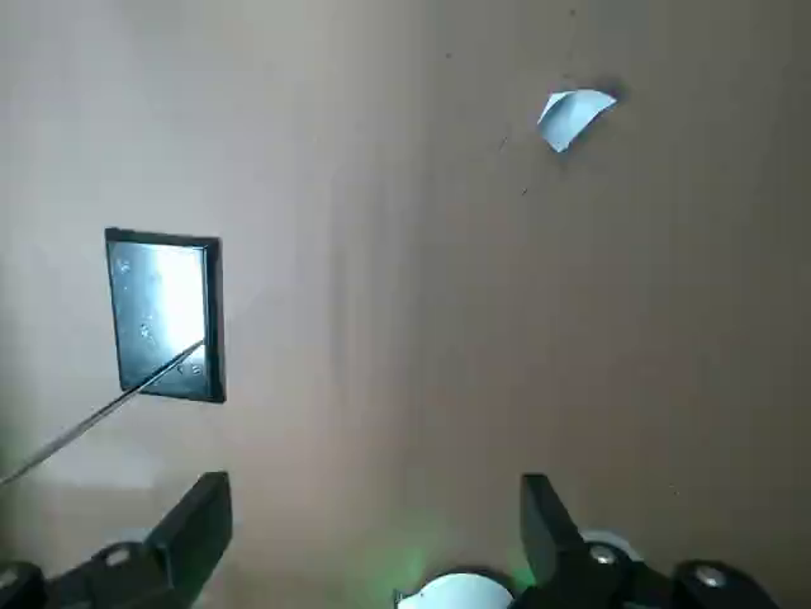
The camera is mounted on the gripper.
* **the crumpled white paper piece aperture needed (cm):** 4
